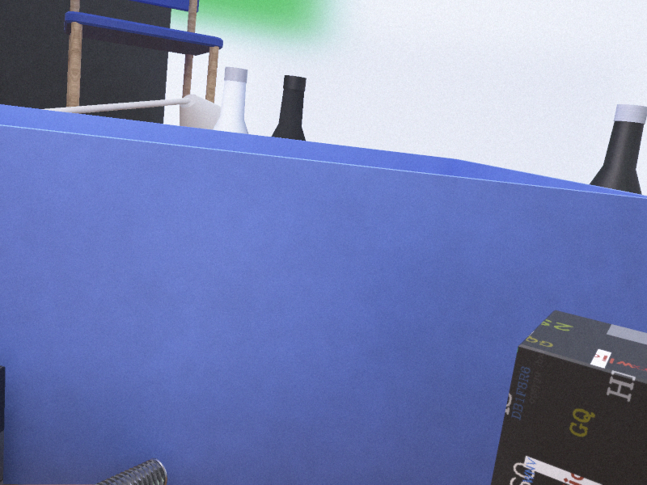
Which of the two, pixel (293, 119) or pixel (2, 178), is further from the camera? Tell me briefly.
Farther: pixel (293, 119)
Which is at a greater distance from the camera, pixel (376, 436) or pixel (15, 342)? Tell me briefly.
Pixel (376, 436) is the more distant one.
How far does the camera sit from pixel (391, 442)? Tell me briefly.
The depth is 40.9 centimeters.
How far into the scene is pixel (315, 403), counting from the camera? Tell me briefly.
Close to 39.2 centimeters.
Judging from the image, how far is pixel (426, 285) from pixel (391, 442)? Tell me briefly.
Close to 11.4 centimeters.
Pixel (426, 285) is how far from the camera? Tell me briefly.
Looks like 38.8 centimeters.
